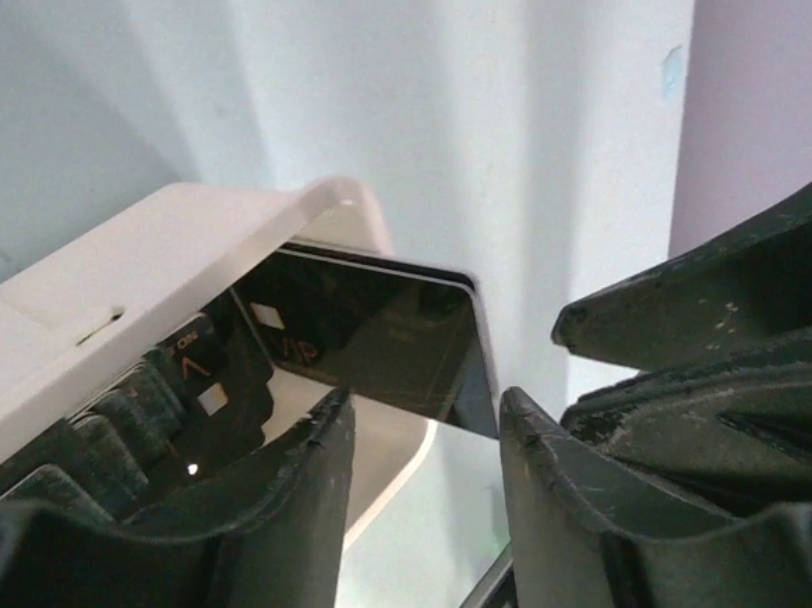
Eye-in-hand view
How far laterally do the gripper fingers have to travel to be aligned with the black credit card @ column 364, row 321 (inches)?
In the left-right direction, the black credit card @ column 364, row 321 is displaced from the claw by 0.6 in to the left.
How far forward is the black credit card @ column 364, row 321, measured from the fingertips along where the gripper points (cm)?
The forward distance from the fingertips along the approach axis to the black credit card @ column 364, row 321 is 1.8 cm.
